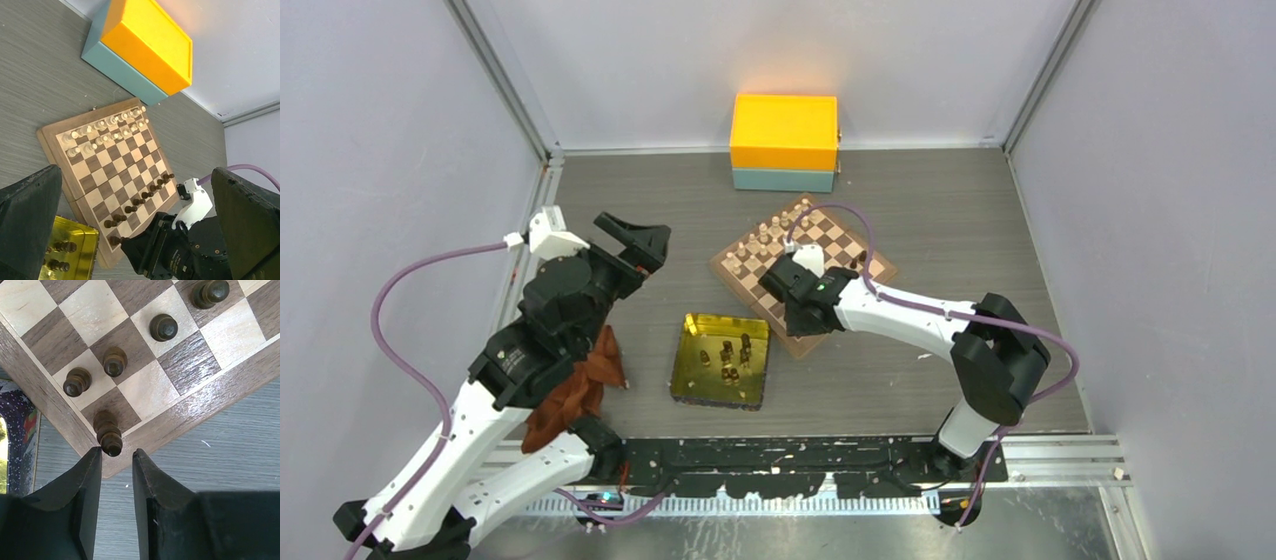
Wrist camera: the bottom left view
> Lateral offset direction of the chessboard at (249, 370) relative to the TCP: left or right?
right
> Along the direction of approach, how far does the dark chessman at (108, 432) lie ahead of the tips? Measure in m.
around 0.012 m
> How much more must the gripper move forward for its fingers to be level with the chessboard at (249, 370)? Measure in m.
around 0.046 m
